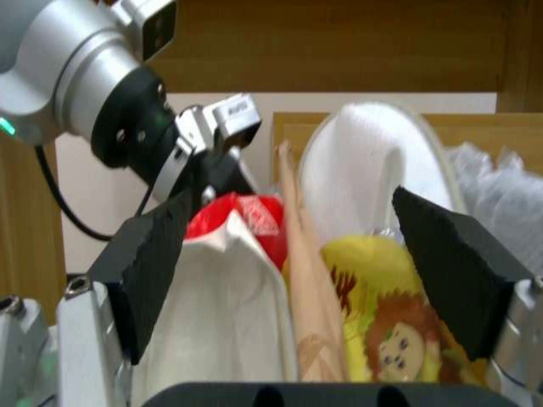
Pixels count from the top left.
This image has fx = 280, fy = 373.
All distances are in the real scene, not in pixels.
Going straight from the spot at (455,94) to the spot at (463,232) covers 89 cm.
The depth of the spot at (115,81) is 18 cm.
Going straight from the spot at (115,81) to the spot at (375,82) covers 76 cm.
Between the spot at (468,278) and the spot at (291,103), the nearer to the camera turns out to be the spot at (468,278).
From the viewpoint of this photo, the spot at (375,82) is 79 cm away.
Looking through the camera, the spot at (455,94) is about 81 cm away.
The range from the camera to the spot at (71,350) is 6 cm.
